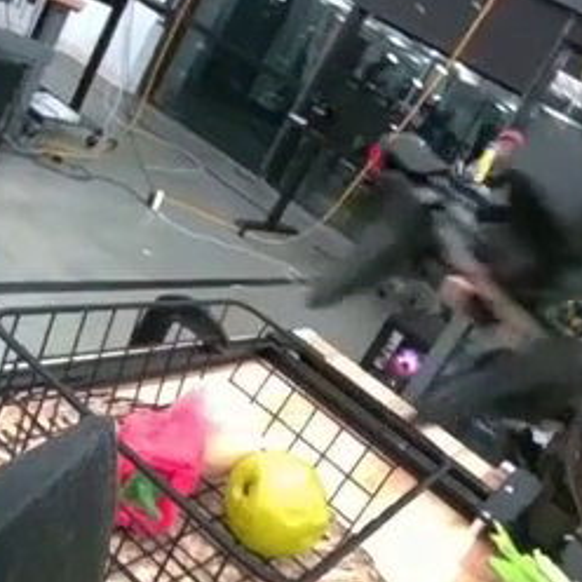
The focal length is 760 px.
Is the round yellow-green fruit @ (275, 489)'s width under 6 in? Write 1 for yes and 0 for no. 1
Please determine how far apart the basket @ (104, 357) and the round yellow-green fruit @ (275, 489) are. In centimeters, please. ~22.2 cm
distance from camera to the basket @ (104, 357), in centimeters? ~67.0 cm
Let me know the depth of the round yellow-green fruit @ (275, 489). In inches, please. ~20.9 in
